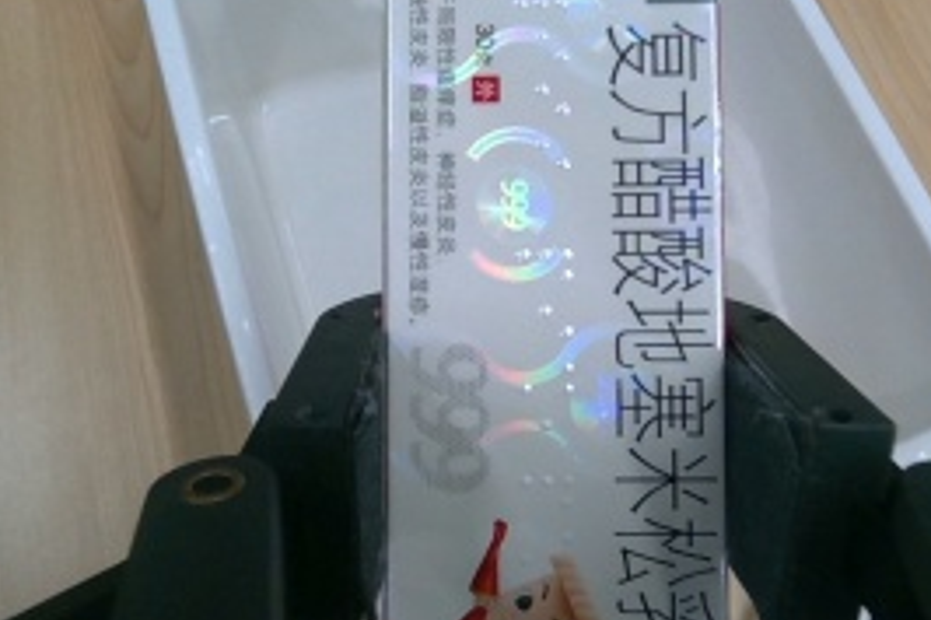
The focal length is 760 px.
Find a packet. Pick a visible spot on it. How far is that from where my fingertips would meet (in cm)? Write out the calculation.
Where the fingertips would meet: at (538, 355), depth ≈ 11.2 cm
Packet: at (554, 618), depth ≈ 8.6 cm
Ahead = object depth - fingertip depth = 8.6 - 11.2 = -2.6 cm
Right of the fingertips ≈ 0.0 cm
Down from the fingertips ≈ 2.8 cm
Straight-line distance = sqrt(ahead^2 + right^2 + down^2) = sqrt((-2.6)^2 + 0.0^2 + 2.8^2) = 3.8 cm
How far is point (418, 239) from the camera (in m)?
0.091
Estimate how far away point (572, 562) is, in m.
0.087
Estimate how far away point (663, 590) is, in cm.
8.6
